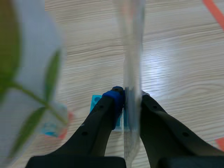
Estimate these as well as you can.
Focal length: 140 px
Along the viewing direction, how far away is the spot at (218,21), in meters?
0.249
Along the viewing direction, how far away is the card seen at (132,53), in meters?
0.221
Along the viewing direction, how far away is the spot at (63,115), in meters?
0.181
Along the viewing direction, how far away is the spot at (206,67), in meters?
0.208
Along the viewing direction, how far away is the spot at (151,137), in meters?
0.099
Along the viewing direction, how far away is the spot at (172,89), in meters?
0.193
